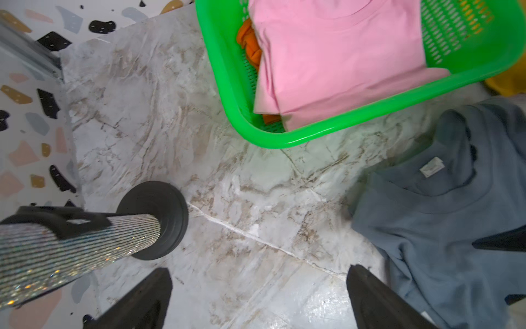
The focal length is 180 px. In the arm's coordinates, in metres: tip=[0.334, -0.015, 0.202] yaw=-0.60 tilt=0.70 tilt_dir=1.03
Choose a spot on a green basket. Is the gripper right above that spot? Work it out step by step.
Green basket: at (312, 136)
Going straight down, the gripper lands at: (266, 235)
Offset right in the image ≈ 0.056 m
Offset up in the image ≈ 0.107 m
Image right, in the arm's axes = (cos(yaw), sin(yaw)) = (cos(-0.60), sin(-0.60)) = (0.825, -0.565)
Image up, in the arm's axes = (-sin(yaw), cos(yaw)) = (0.565, 0.825)
Move = offset right × image right + offset up × image up = 0.056 × (0.825, -0.565) + 0.107 × (0.565, 0.825) = (0.107, 0.057) m
New position = tip + move = (0.334, -0.015) + (0.107, 0.057) = (0.441, 0.042) m
Distance to move = √(0.107² + 0.057²) = 0.121 m
Lined up (within 0.02 m)? 0.121 ≥ 0.02, so no
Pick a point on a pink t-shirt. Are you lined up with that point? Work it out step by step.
Pink t-shirt: at (335, 57)
Going straight down, the gripper lands at: (266, 235)
Offset right in the image ≈ 0.110 m
Offset up in the image ≈ 0.247 m
Image right, in the arm's axes = (cos(yaw), sin(yaw)) = (cos(-0.60), sin(-0.60)) = (0.825, -0.565)
Image up, in the arm's axes = (-sin(yaw), cos(yaw)) = (0.565, 0.825)
Move = offset right × image right + offset up × image up = 0.110 × (0.825, -0.565) + 0.247 × (0.565, 0.825) = (0.230, 0.142) m
New position = tip + move = (0.334, -0.015) + (0.230, 0.142) = (0.564, 0.127) m
Distance to move = √(0.230² + 0.142²) = 0.270 m
Lined up (within 0.02 m)? 0.270 ≥ 0.02, so no
